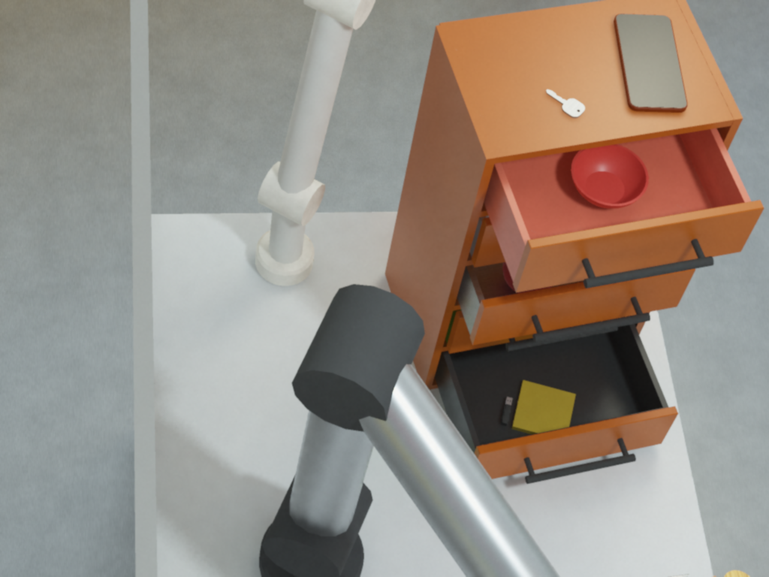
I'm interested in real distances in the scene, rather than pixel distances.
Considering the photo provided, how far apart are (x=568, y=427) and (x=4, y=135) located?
5.149 feet

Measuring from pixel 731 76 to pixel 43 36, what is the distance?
148.6 cm

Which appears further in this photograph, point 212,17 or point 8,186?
point 212,17

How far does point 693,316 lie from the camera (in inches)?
125.07

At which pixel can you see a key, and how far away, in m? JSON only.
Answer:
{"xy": [568, 105], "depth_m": 1.845}

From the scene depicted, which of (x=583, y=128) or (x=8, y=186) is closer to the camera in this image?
(x=583, y=128)

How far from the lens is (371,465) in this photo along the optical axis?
85.55 inches

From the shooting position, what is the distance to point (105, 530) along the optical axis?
2799 mm

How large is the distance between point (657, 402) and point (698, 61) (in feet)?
1.67

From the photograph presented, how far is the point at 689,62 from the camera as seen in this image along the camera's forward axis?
1.91 meters

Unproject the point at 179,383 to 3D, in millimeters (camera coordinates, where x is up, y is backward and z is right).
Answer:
(-130, -2207, -282)

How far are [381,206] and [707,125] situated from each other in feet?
4.68

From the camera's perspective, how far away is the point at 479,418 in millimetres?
2214

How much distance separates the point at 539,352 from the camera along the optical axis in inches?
89.83

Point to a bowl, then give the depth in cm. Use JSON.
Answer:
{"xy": [610, 176], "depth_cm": 192.6}

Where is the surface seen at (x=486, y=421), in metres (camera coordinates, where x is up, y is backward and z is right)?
(-0.183, -2.212, 0.140)

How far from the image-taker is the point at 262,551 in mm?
2052

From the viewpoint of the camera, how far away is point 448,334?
7.010ft

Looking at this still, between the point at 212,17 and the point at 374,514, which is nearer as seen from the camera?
the point at 374,514
